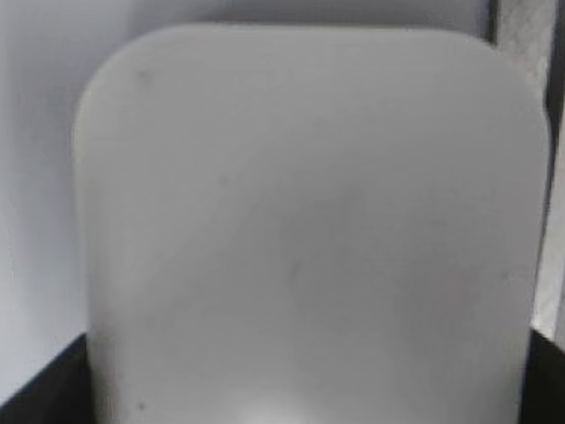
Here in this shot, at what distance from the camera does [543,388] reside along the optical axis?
0.10m

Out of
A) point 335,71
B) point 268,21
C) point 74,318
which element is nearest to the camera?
point 335,71

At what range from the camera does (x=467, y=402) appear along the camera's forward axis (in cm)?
10.0

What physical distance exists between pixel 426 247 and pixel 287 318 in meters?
0.02

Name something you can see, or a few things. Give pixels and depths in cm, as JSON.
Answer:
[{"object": "eraser", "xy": [311, 312], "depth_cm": 9.6}]

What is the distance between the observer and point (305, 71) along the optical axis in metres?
0.09

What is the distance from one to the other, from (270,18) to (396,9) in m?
0.02

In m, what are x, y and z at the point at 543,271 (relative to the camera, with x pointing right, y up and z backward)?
(0.049, -0.011, -0.138)

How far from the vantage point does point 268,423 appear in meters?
0.10

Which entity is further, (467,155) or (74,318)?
(74,318)

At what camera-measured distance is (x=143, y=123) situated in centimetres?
9.0

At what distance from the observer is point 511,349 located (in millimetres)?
101

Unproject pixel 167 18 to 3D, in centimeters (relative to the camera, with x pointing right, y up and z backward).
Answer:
(-1.9, 3.2, -12.6)

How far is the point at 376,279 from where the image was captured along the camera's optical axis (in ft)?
0.31

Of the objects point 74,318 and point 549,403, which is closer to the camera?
point 549,403

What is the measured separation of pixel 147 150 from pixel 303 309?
2.8 cm

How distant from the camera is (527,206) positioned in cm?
9.3
